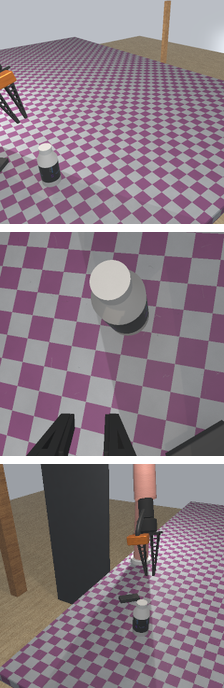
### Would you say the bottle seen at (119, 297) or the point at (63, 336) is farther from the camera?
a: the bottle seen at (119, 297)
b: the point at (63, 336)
b

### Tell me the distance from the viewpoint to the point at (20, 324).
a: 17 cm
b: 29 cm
b

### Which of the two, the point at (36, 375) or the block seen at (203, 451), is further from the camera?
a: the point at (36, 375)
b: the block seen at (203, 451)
a

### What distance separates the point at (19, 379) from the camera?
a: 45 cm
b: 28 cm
b

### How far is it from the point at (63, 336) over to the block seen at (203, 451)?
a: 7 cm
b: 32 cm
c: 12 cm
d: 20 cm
d

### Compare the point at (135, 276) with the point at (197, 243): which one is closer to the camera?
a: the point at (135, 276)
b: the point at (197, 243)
a

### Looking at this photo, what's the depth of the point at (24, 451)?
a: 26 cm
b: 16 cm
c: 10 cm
a

